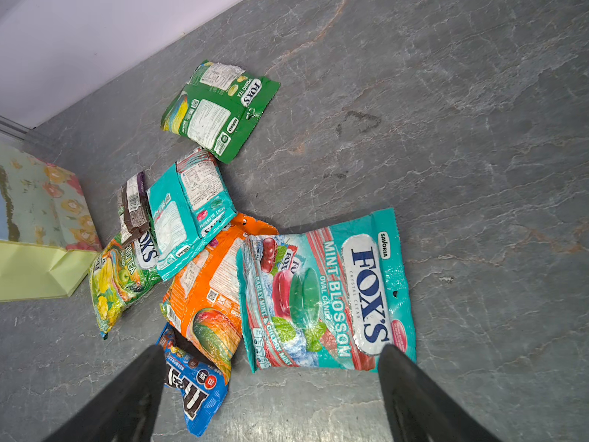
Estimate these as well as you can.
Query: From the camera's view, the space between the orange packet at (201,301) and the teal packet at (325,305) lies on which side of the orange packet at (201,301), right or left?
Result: Right
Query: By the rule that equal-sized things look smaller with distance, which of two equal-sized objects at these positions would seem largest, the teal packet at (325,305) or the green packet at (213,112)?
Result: The teal packet
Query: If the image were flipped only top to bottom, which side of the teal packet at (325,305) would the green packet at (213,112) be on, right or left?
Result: Left
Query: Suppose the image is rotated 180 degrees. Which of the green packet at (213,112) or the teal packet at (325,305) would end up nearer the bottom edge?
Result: The green packet
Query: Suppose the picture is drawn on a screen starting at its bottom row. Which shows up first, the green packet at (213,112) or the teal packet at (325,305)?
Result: The teal packet
